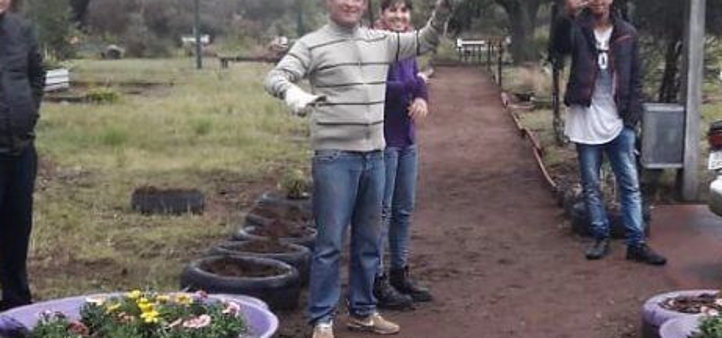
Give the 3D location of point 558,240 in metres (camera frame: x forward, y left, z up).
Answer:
(7.27, -1.28, -0.46)

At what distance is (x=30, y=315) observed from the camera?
3296mm

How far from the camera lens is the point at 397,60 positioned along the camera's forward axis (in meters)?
5.06

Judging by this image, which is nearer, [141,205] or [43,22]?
[141,205]

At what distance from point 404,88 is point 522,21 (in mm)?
24046

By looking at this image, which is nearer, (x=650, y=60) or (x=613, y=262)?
(x=613, y=262)

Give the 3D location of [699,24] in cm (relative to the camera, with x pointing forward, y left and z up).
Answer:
(787, -240, 103)

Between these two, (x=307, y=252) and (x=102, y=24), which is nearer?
(x=307, y=252)

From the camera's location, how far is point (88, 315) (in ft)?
10.4

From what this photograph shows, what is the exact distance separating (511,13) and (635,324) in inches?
970

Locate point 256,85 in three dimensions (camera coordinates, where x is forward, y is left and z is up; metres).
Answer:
(22.10, 2.03, 1.63)

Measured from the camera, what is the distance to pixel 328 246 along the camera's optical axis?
16.1 feet

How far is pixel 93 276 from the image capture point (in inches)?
252

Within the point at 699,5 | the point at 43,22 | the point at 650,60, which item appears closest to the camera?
the point at 699,5

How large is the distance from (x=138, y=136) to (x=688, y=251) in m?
7.98

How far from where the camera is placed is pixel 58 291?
5.99 m

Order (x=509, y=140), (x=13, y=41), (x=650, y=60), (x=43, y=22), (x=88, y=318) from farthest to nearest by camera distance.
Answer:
(x=43, y=22), (x=509, y=140), (x=650, y=60), (x=13, y=41), (x=88, y=318)

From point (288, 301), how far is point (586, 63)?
7.16 feet

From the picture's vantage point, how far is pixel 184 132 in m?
13.8

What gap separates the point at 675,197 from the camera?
8396 mm

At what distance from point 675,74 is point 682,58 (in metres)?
0.78

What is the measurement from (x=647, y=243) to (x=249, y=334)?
398 centimetres

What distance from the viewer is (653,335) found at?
186 inches
